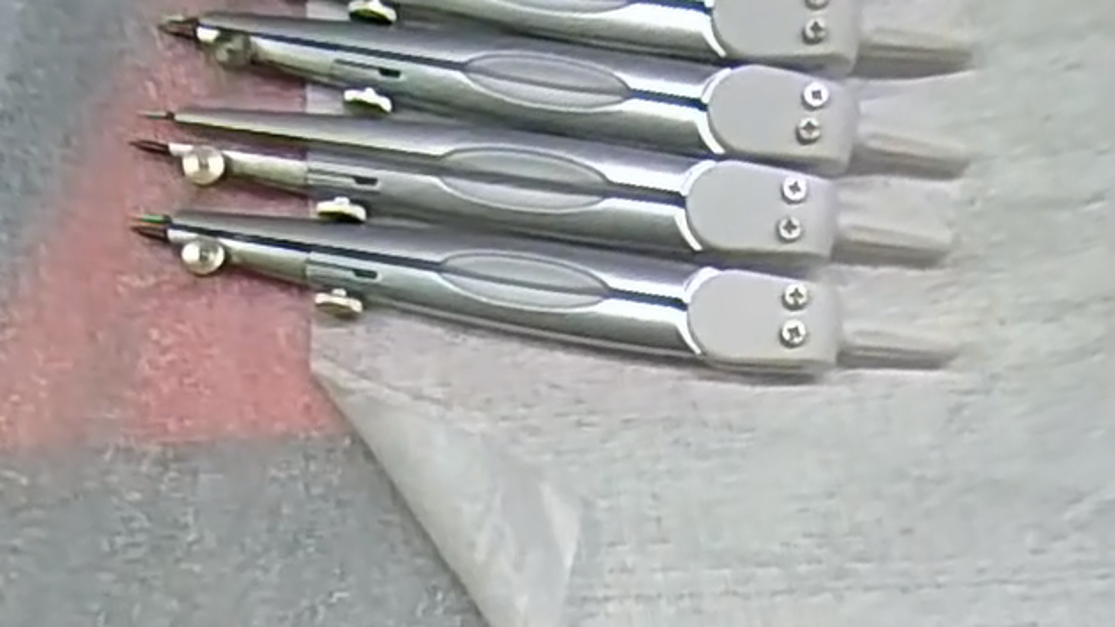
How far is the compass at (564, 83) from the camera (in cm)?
19.1
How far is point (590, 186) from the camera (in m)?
0.19
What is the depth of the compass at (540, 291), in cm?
18.8
